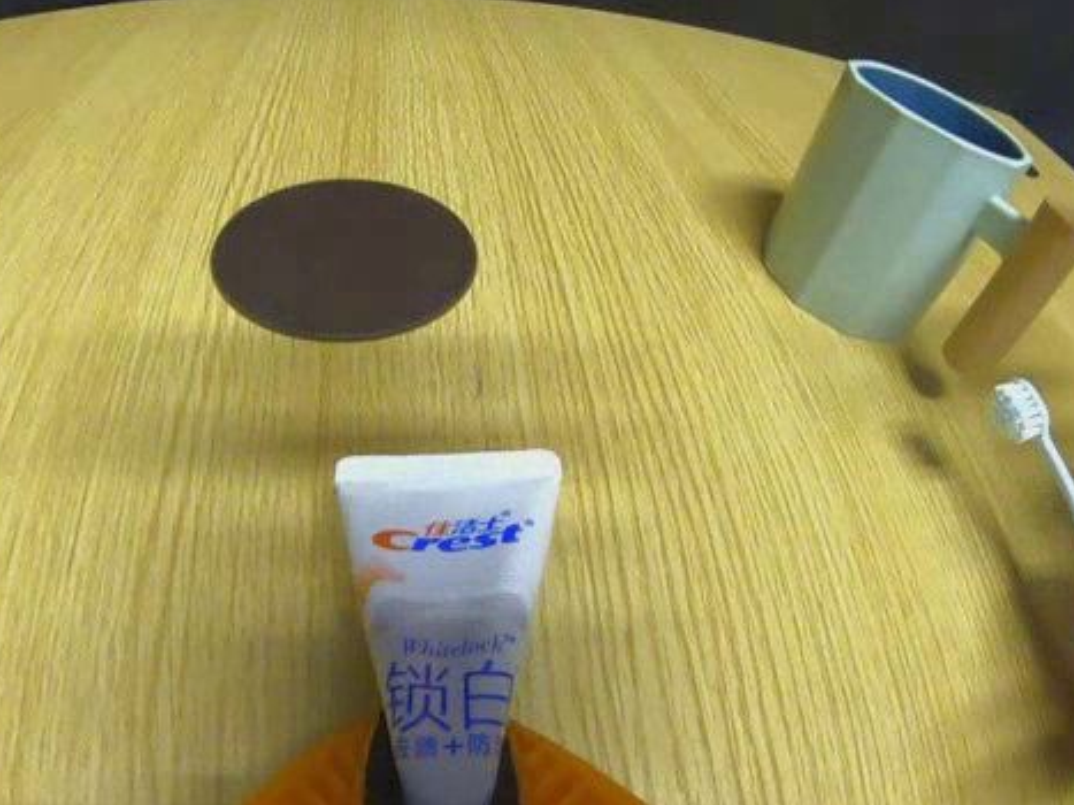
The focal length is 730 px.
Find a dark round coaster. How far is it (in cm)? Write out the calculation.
Position in the image: (346, 256)
Opposite edges: (212, 259), (477, 259)
Apparent size = 477 - 212 = 265 px
Actual size ≈ 9.5 cm
Distance = focal length * actual size / apparent size = 730 * 9.5 / 265 = 26.2 cm
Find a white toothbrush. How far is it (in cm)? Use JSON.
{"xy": [1022, 412], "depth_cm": 18.2}
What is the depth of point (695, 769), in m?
0.156
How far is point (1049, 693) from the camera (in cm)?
16.9
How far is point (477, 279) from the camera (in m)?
0.254
